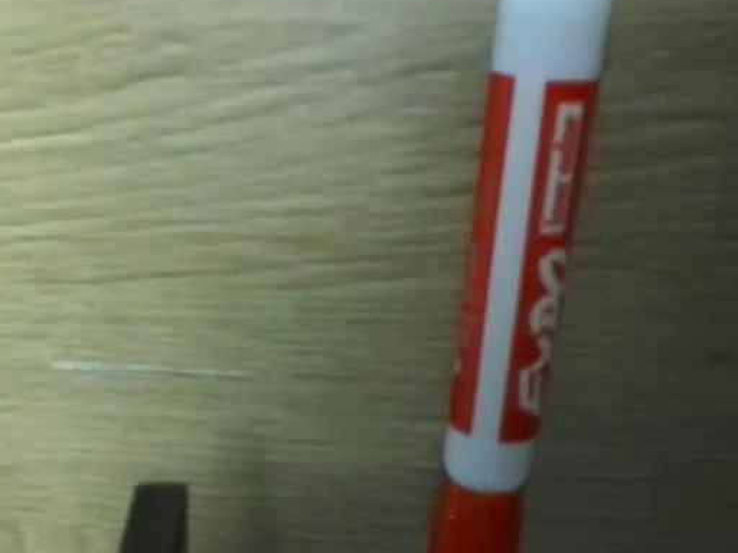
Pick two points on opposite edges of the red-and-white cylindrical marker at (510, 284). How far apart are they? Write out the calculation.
Actual size ≈ 1.7 cm
Edges: (466, 278), (563, 292)
Size in the image = √((563 − 466)² + (292 − 278)²) = 98 px
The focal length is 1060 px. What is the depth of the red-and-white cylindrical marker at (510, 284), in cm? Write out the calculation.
Depth = focal length × actual size ÷ size in the image = 1060 × 1.7 ÷ 98 = 18.4 cm
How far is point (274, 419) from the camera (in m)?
0.219
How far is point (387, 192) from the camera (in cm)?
19.8
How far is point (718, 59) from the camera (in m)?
0.180
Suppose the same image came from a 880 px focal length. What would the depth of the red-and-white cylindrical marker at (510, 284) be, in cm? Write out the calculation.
Depth = focal length × actual size ÷ size in the image = 880 × 1.7 ÷ 98 = 15.3 cm
